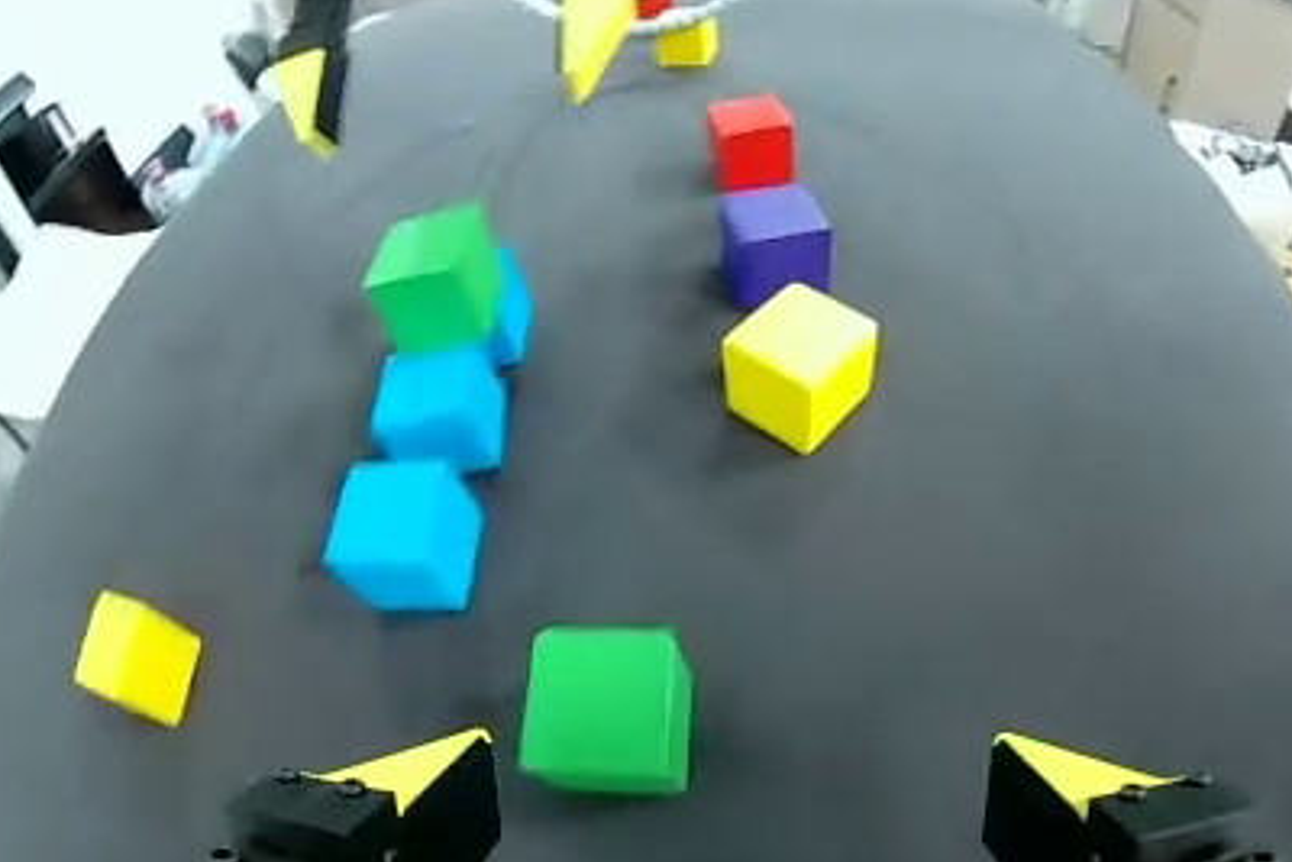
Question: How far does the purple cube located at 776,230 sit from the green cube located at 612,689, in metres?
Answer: about 0.149m

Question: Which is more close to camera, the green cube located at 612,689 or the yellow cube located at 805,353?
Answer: the green cube

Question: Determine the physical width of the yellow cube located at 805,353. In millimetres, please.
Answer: about 44mm

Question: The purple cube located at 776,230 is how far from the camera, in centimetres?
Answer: about 20.7cm

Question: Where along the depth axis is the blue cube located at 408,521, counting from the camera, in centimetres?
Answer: about 15.9cm

